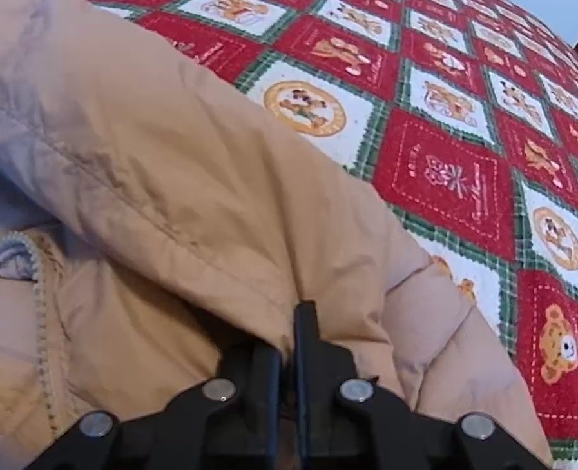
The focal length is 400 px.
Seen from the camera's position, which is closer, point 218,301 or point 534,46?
point 218,301

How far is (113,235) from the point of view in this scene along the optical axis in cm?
10.6

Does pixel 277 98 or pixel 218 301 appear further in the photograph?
pixel 277 98

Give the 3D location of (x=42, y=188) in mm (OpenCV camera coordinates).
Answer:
(-79, -14, 108)

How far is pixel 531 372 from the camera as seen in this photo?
0.16 metres

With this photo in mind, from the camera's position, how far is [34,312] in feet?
0.36

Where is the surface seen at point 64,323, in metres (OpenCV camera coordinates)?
(-0.071, 0.029, 0.109)

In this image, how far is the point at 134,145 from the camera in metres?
0.11

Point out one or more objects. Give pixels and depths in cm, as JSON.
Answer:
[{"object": "beige puffer jacket", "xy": [90, 133], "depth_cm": 10.4}]

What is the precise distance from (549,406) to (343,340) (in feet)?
0.41

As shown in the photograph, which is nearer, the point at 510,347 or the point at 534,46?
the point at 510,347

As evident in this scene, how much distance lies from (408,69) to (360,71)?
5.7 centimetres

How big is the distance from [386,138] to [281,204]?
0.14 metres

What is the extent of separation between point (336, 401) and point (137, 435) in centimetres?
4.2

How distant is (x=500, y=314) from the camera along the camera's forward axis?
0.585 feet

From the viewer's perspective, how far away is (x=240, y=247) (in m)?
0.11

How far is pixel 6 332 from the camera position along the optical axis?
104mm

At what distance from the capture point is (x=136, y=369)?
0.332 ft
